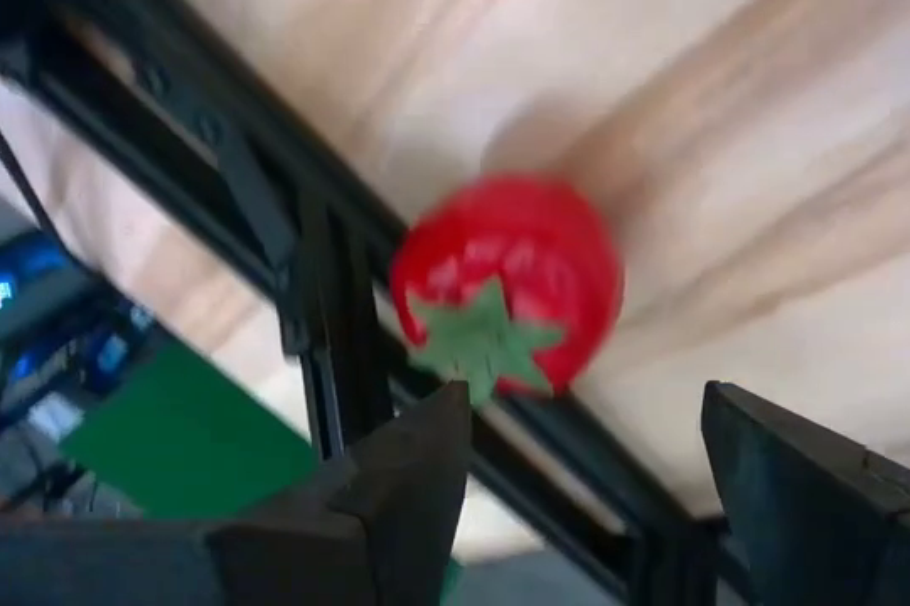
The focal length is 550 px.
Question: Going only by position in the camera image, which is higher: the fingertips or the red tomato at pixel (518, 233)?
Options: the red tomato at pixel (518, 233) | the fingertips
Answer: the red tomato at pixel (518, 233)

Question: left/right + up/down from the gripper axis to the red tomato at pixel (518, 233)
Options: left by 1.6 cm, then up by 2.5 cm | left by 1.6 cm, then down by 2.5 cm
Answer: left by 1.6 cm, then up by 2.5 cm

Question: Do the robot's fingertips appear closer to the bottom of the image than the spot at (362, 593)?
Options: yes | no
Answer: no

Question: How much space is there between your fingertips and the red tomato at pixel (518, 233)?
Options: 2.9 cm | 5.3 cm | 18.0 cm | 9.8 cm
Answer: 5.3 cm

